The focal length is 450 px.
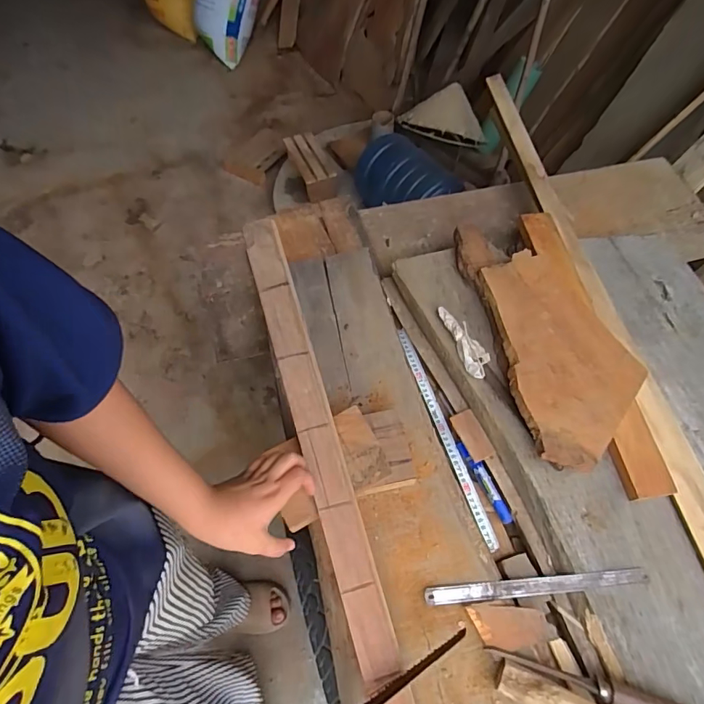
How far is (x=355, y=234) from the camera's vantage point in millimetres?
947

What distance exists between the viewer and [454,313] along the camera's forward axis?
2.579ft

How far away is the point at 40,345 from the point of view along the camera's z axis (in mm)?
263

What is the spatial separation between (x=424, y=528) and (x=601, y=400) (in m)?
0.33

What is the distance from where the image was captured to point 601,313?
0.79 meters

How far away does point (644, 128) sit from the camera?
1.41 meters

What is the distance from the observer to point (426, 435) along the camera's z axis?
0.70 metres

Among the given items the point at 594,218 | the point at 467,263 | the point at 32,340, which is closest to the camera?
the point at 32,340

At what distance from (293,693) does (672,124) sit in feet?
5.69

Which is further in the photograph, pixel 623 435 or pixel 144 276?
pixel 144 276

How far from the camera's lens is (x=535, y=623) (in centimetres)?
55.9

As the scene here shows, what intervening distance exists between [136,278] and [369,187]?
1006 millimetres

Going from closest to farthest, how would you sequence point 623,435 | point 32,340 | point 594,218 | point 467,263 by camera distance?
point 32,340 < point 623,435 < point 467,263 < point 594,218

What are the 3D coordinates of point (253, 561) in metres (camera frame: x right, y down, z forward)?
(-0.282, 0.601, 1.279)

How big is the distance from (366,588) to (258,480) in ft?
0.63

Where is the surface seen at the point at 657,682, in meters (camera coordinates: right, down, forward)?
(0.379, 0.410, 0.553)

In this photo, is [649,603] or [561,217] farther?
[561,217]

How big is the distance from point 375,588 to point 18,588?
451 mm

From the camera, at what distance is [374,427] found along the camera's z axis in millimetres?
653

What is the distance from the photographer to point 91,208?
76.55 inches

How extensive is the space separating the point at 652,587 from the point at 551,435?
0.23 metres

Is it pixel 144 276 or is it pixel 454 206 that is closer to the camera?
pixel 454 206

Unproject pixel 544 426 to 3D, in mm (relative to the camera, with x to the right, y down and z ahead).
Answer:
(283, 109, 655)
